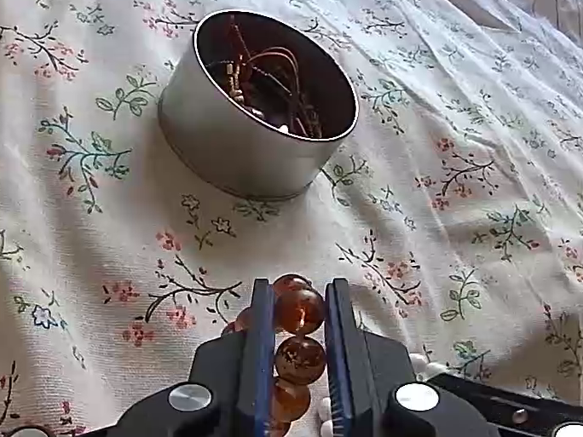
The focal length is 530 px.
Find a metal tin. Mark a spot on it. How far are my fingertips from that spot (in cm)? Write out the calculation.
Where the fingertips would meet: pixel (289, 301), depth ≈ 13.1 cm
Metal tin: pixel (245, 157), depth ≈ 25.0 cm
Ahead = object depth − fingertip depth = 25.0 − 13.1 = 11.9 cm
Right of the fingertips ≈ -2.1 cm
Down from the fingertips ≈ -3.8 cm
Straight-line distance = √(ahead² + right² + down²) = √(11.9² + (-2.1)² + (-3.8)²) = 12.7 cm
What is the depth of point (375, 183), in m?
0.318
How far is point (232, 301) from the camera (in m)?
0.219
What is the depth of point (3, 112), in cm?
21.3
